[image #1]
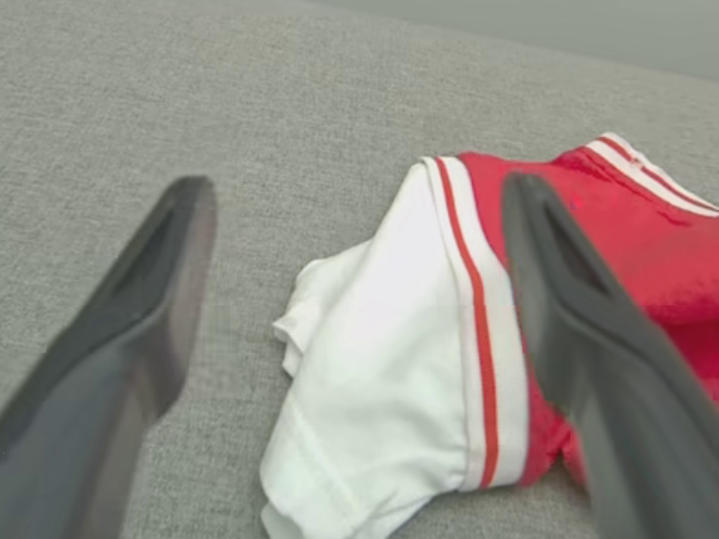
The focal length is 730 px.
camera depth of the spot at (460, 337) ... 0.219 meters.
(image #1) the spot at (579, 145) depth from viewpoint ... 0.347 meters.
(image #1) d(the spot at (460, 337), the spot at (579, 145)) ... 0.169 meters.
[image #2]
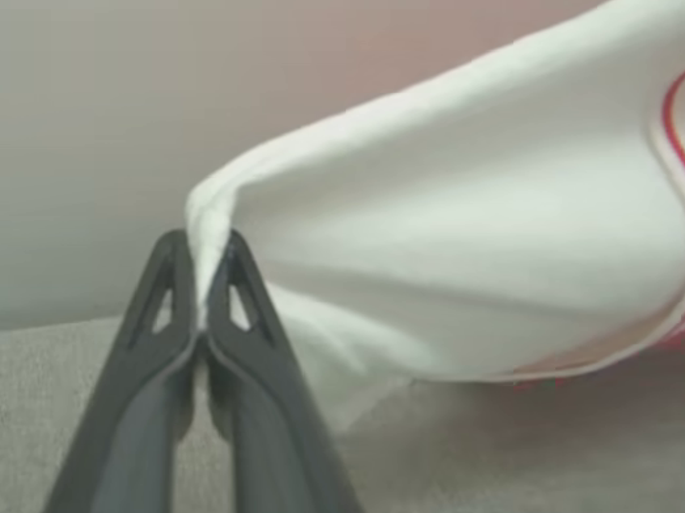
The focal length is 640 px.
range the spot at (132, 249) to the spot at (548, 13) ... 0.331 meters.
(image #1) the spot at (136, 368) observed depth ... 0.078 meters.
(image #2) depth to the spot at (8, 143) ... 0.395 meters.
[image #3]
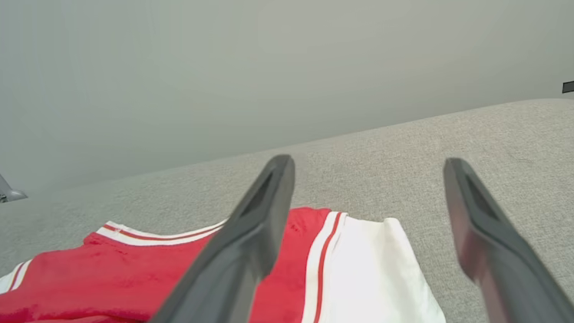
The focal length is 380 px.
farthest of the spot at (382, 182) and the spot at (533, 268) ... The spot at (382, 182).
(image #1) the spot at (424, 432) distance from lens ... 0.206 meters.
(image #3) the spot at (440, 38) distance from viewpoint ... 0.560 meters.
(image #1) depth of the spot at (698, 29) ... 0.639 meters.
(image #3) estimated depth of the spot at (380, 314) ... 0.245 meters.
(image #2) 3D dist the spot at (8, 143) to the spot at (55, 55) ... 0.075 meters.
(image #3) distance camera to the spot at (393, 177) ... 0.362 meters.
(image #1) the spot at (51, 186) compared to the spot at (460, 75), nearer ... The spot at (51, 186).
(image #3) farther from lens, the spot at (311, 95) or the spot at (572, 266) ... The spot at (311, 95).
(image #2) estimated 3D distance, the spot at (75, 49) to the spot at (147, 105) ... 0.061 meters.
